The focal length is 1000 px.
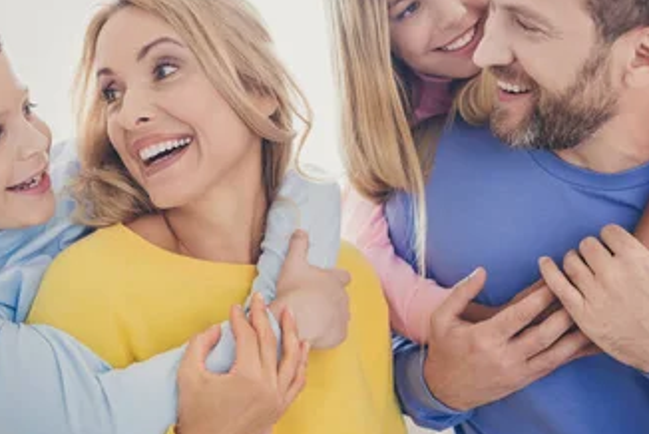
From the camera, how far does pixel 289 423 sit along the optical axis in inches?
49.2

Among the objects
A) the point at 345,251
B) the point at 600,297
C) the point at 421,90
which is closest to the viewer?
the point at 600,297

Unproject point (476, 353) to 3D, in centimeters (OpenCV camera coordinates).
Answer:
(19, 17, 126)

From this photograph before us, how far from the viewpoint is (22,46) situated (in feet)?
13.5

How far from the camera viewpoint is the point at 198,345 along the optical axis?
1.11 meters

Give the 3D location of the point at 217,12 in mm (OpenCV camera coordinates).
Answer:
(-142, -272, 1324)

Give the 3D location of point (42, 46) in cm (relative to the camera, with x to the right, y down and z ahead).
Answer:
(-116, -70, 411)

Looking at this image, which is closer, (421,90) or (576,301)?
(576,301)

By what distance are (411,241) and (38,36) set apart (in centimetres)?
302

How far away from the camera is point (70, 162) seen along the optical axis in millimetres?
1466

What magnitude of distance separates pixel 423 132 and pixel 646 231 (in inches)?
16.9

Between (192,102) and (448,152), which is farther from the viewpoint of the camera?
(448,152)

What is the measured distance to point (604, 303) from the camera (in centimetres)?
119

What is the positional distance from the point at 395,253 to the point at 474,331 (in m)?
0.26

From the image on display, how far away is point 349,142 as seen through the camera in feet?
5.01

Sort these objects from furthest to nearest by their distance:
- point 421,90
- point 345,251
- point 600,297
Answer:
point 421,90 → point 345,251 → point 600,297

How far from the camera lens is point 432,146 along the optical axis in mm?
1539

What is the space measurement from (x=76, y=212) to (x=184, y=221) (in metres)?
0.14

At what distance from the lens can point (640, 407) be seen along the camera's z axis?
1369 mm

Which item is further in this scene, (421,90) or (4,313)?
(421,90)

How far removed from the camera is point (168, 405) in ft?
3.60

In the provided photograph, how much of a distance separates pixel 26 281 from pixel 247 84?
385 mm

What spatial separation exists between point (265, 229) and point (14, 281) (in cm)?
32
